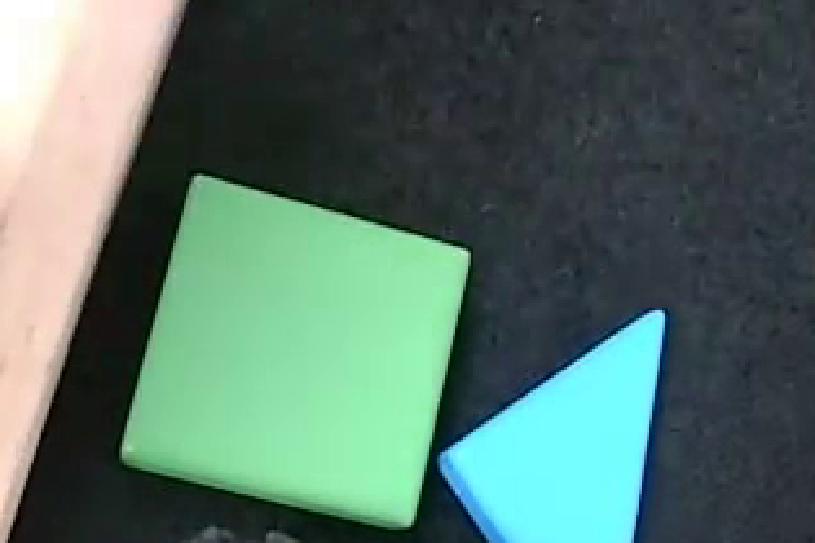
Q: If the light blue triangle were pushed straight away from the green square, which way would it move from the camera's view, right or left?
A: right
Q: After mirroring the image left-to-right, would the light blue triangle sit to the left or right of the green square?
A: left
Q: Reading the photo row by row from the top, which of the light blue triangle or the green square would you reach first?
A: the green square
